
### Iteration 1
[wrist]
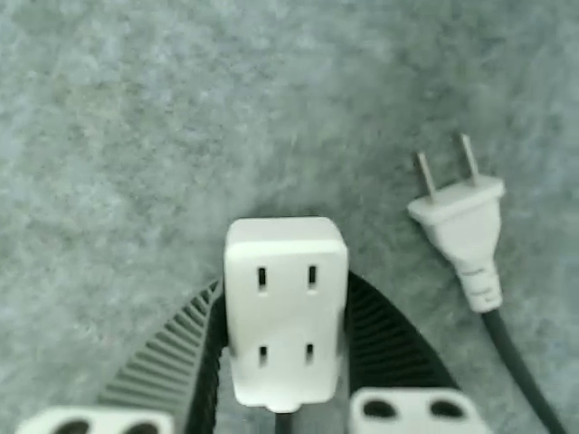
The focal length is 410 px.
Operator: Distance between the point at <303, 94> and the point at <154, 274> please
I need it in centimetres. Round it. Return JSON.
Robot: {"value_cm": 6}

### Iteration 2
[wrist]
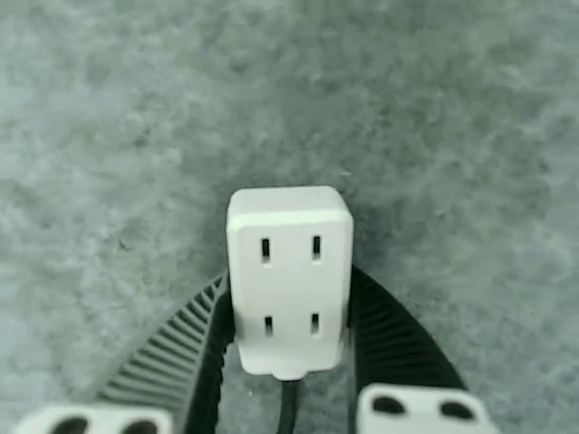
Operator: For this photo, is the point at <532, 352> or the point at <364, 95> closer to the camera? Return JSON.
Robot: {"value": "point at <364, 95>"}
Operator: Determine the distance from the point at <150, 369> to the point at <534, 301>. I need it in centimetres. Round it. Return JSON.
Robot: {"value_cm": 10}
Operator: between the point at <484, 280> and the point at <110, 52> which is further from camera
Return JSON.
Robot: {"value": "point at <484, 280>"}
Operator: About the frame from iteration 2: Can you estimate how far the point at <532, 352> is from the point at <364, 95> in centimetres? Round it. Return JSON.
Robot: {"value_cm": 9}
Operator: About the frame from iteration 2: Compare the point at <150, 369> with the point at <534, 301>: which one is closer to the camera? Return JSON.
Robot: {"value": "point at <150, 369>"}
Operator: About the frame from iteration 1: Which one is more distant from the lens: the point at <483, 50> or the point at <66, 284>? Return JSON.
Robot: {"value": "point at <66, 284>"}
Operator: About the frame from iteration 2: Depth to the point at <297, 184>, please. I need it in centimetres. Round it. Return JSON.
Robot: {"value_cm": 10}
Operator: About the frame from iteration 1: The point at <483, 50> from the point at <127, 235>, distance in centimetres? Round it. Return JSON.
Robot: {"value_cm": 9}
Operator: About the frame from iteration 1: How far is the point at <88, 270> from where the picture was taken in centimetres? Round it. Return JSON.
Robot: {"value_cm": 11}
